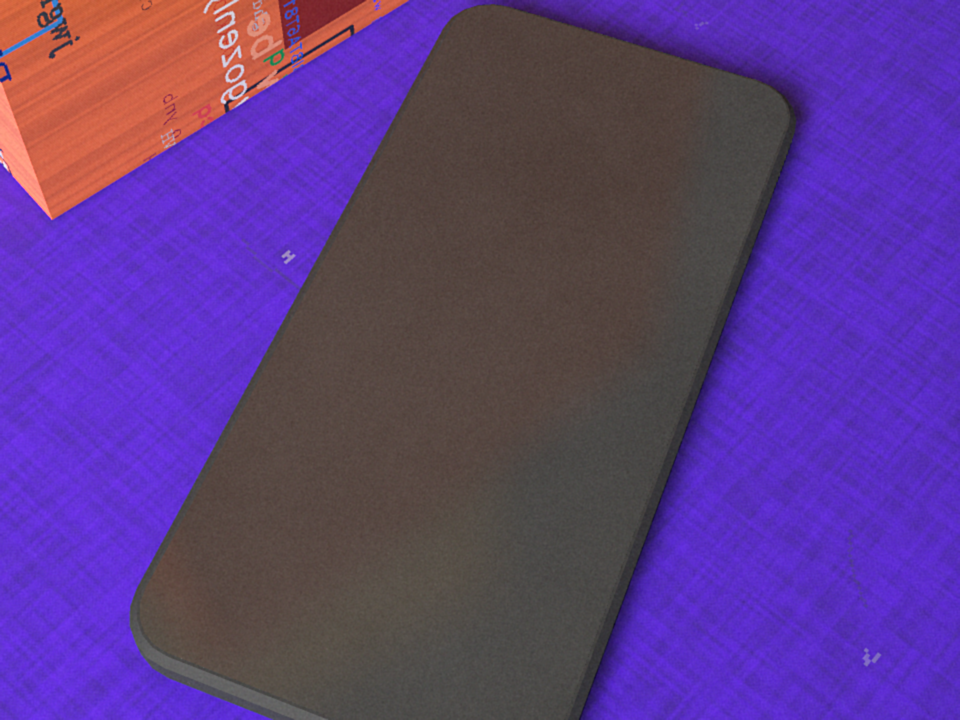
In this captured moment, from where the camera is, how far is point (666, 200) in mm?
299

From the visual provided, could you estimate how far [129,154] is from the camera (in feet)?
1.006

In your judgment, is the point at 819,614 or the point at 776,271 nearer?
the point at 819,614

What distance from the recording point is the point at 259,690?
24.7cm

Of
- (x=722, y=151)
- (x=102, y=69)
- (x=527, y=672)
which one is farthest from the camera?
(x=722, y=151)

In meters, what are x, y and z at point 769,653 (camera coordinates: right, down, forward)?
(0.049, 0.049, 0.260)

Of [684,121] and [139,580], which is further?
[684,121]

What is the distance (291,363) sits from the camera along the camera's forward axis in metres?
0.279

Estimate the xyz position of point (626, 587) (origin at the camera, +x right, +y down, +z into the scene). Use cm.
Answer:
(2.5, 3.8, 25.9)

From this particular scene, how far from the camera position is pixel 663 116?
31.0 cm

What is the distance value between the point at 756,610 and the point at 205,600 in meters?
0.093

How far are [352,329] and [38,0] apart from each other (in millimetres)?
78

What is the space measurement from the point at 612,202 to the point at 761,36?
6.3 centimetres

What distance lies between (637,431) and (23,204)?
0.131 metres

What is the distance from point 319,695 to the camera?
247mm

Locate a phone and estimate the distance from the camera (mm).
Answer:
[474,389], 277 mm

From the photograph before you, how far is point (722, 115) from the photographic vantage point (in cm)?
31.1

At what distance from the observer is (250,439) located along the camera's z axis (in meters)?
0.271
